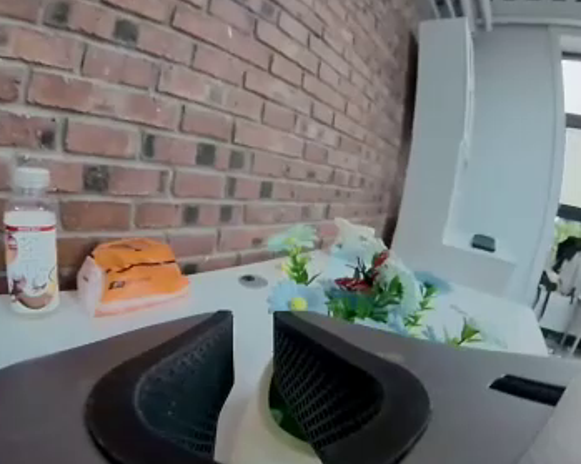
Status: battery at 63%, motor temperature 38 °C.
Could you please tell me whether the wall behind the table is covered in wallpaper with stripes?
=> No, it's brick.
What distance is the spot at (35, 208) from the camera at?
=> 19.6 cm
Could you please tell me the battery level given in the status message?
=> The battery level is 63%.
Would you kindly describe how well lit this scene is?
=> The scene is brightly lit, with daylight coming in at the right.
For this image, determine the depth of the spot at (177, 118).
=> 37.1 cm
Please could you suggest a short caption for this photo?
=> Gripper facing flowers by a brick wall
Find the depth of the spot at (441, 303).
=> 54.4 cm
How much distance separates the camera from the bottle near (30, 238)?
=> 18.9 cm
